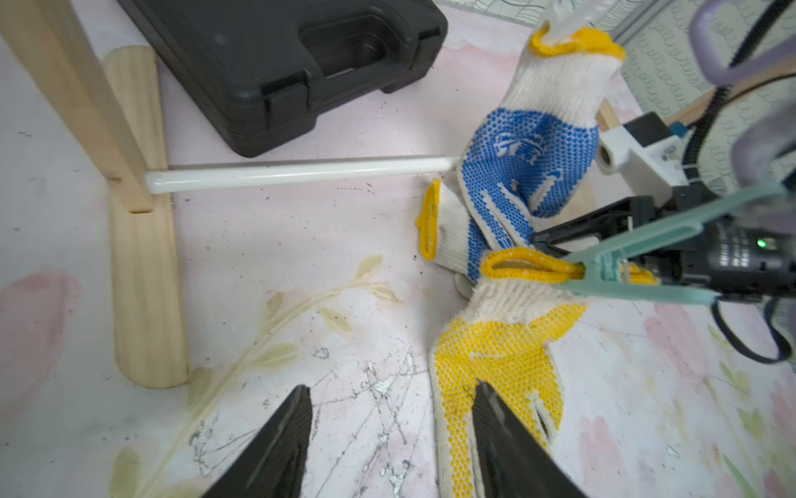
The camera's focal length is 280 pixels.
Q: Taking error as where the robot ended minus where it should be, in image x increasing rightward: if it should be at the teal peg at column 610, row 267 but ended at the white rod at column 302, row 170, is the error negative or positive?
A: Negative
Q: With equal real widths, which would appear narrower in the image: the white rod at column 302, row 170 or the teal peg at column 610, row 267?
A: The white rod
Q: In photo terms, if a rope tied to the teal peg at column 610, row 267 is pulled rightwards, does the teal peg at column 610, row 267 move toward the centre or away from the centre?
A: Away from the centre
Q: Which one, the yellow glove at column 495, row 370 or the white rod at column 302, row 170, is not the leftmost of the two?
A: The yellow glove
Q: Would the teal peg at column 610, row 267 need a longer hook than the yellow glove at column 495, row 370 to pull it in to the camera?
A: No
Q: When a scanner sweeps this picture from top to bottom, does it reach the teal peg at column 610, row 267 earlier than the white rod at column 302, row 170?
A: No
